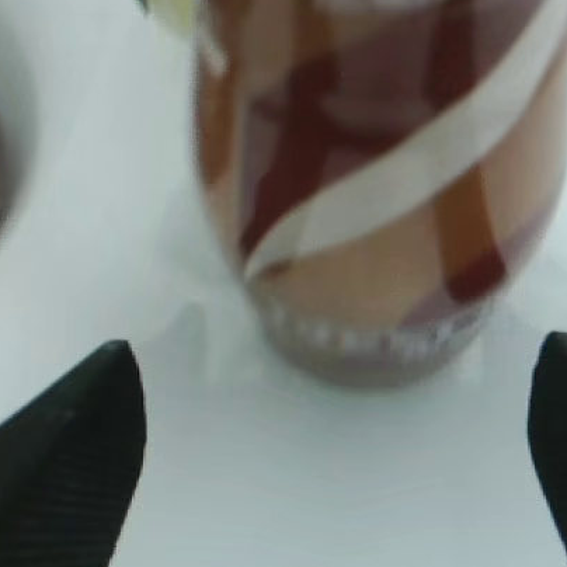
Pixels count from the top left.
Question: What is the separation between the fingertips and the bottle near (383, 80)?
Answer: Around 2.9in to the bottle near (383, 80).

